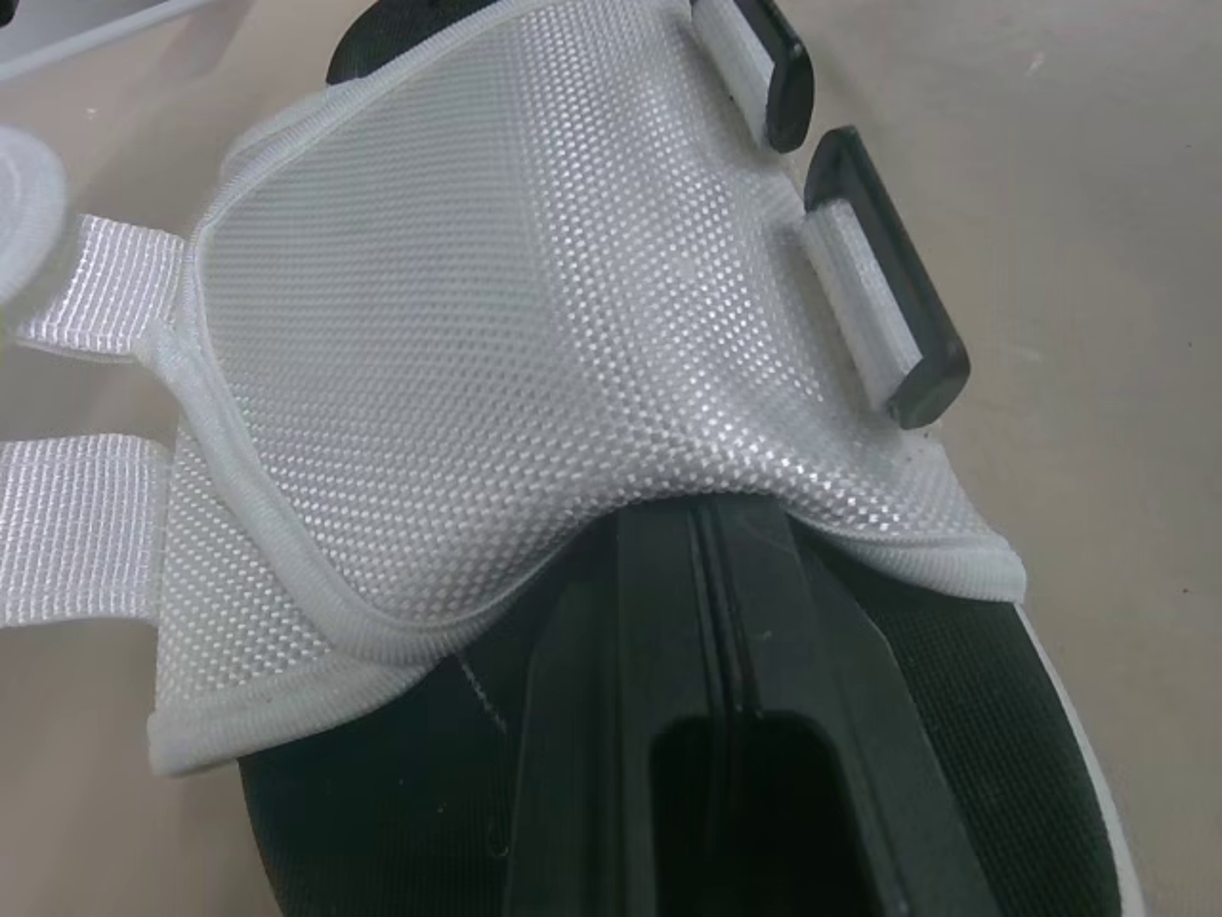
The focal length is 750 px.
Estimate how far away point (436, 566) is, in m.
0.083
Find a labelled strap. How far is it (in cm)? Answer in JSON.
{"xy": [83, 497], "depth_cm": 12.5}
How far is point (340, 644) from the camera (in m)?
0.092
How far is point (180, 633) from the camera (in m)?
0.107
